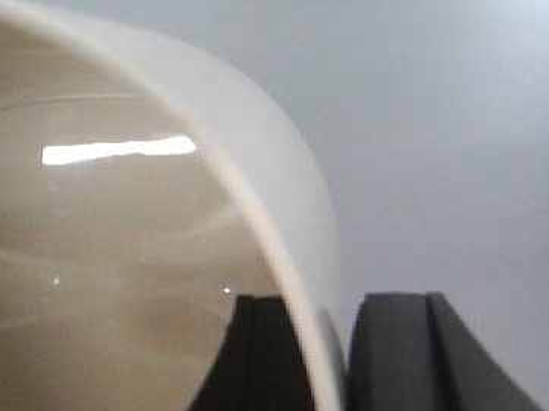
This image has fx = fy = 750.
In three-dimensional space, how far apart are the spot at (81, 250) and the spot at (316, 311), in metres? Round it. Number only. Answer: 0.10
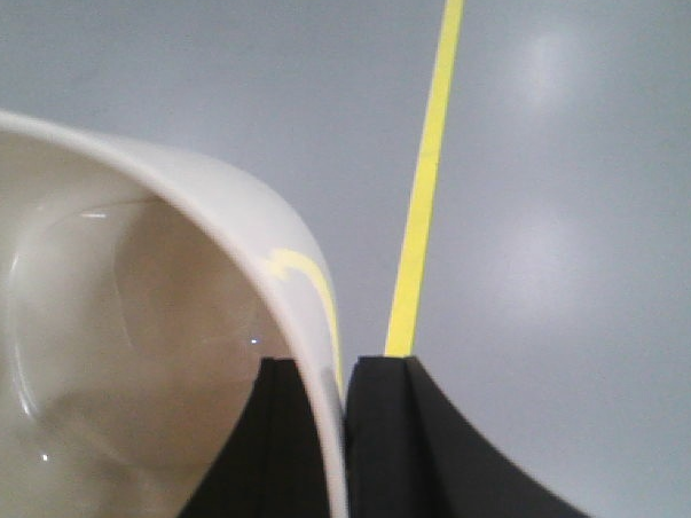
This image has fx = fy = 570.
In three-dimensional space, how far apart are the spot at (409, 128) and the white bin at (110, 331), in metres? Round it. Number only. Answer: 1.45
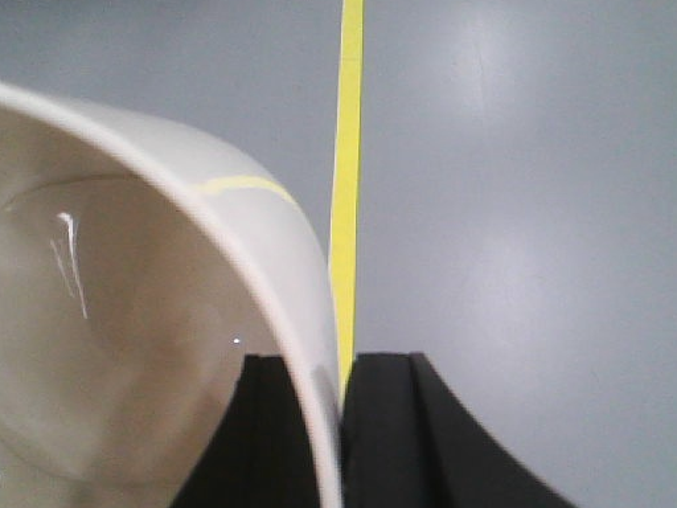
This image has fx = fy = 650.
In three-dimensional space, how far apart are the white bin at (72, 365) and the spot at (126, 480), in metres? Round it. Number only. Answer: 0.04
